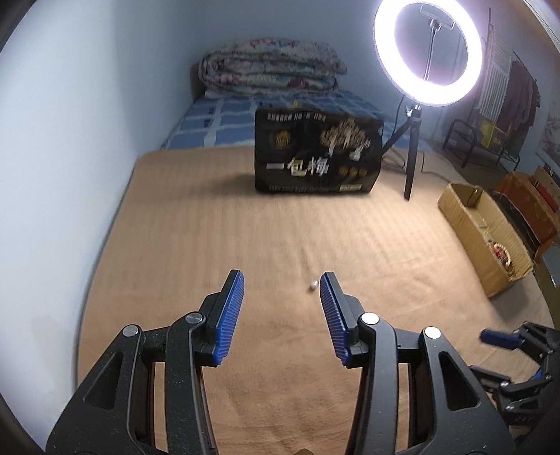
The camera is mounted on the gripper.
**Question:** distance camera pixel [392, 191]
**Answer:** about 17 in

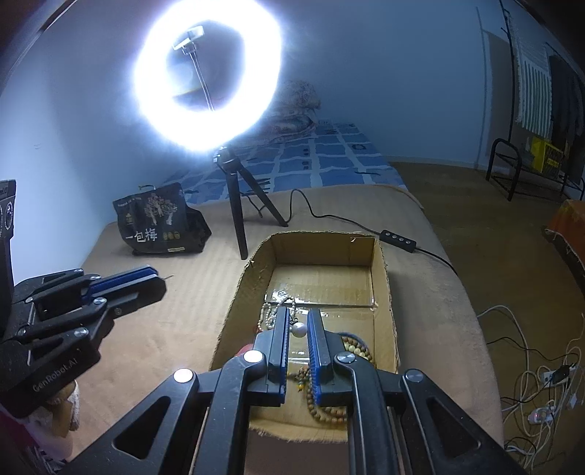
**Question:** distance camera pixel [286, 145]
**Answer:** about 38 in

